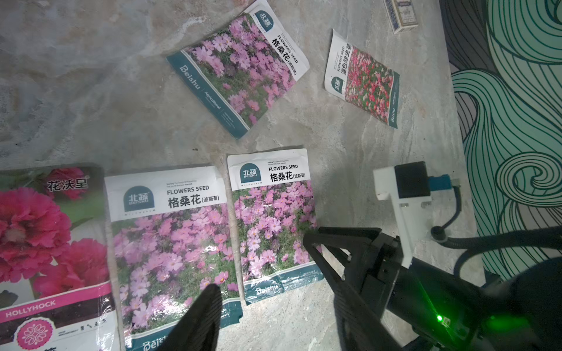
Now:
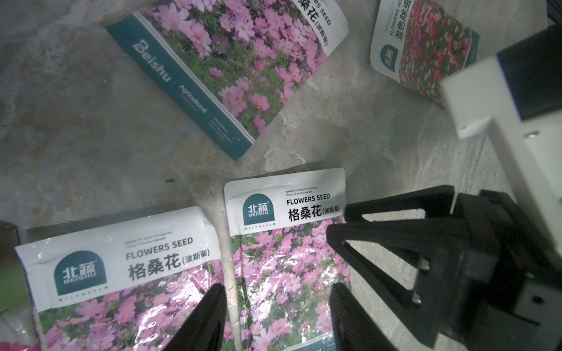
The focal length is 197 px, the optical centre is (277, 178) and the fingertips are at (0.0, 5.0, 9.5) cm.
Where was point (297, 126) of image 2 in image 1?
[277, 123]
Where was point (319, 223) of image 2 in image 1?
[291, 183]
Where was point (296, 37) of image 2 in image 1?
[275, 69]
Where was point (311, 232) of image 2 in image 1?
[286, 189]
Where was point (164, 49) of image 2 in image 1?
[197, 71]
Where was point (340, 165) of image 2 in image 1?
[304, 147]
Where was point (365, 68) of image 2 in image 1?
[322, 90]
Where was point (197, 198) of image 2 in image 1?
[211, 162]
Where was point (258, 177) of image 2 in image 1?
[250, 153]
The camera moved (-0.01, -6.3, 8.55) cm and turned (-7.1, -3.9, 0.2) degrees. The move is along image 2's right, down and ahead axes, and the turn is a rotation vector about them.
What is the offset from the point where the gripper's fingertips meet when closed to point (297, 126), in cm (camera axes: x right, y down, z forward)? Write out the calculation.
In image 1: (277, 123)
Lens distortion: small, but non-square pixels can throw off triangulation
Depth ≈ 18.1 cm
Right of the camera ≈ 1.8 cm
Down from the camera ≈ -4.5 cm
Offset = (right, down, depth) - fingertips = (1.8, -4.5, 18.1) - (0.0, 5.0, 9.5) = (1.8, -9.5, 8.6) cm
Between the fingers? no
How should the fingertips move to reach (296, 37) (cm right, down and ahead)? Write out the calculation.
In image 1: (275, 69)
Lens distortion: small
Corrected for the turn = (275, 69) rotated by (7.1, 3.9, -0.2) degrees = (288, 34)
Shift in x = 288 - 296 = -8 px, too small to triangulate
Depth ≈ 17.5 cm
Right of the camera ≈ 1.7 cm
Down from the camera ≈ -11.8 cm
Offset = (right, down, depth) - fingertips = (1.7, -11.8, 17.5) - (0.0, 5.0, 9.5) = (1.7, -16.8, 8.0) cm
Between the fingers? no
